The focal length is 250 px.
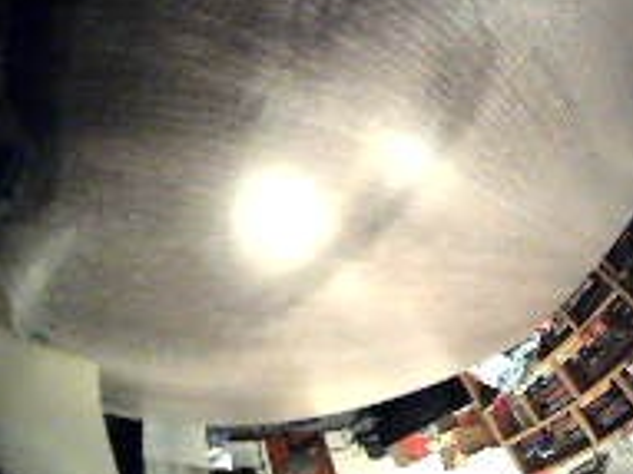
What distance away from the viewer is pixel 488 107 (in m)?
0.064

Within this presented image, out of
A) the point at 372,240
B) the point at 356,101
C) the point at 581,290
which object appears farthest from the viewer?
the point at 581,290

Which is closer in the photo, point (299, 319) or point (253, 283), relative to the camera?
point (253, 283)

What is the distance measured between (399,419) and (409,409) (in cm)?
17.0

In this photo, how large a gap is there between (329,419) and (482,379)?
3.837 ft

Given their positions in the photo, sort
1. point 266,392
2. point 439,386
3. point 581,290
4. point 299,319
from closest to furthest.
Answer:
point 299,319, point 266,392, point 581,290, point 439,386

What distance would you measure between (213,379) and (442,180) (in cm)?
17.1

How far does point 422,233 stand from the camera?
96 millimetres

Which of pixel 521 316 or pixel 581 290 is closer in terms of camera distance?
pixel 521 316

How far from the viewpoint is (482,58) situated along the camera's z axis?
0.053 meters

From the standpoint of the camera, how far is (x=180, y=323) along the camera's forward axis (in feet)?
0.344

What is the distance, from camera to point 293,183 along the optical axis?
0.073 meters

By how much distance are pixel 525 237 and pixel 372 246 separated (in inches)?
4.19

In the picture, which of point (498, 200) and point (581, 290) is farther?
point (581, 290)

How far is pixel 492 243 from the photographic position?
0.371 feet

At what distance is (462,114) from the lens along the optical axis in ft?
0.214

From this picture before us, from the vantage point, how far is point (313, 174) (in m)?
0.072

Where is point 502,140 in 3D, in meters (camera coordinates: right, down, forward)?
(0.070, -0.036, 0.073)

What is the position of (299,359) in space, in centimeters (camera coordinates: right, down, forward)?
(-1.2, 7.4, 14.5)

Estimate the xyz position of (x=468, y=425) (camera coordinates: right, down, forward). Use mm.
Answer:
(1237, 1738, 1636)

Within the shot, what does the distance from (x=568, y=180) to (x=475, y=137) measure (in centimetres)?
9.4

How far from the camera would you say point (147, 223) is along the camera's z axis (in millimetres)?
73

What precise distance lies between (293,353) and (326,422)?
1.998 m
